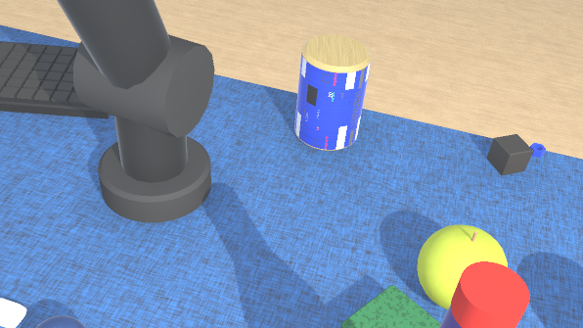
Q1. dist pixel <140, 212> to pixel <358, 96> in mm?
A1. 255

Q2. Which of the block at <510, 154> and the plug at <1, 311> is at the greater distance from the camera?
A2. block

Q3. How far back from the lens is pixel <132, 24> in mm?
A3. 449

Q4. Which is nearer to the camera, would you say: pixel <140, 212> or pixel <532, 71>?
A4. pixel <140, 212>

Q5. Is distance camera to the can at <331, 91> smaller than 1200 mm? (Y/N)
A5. Y

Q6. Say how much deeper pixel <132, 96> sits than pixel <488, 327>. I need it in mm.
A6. 253

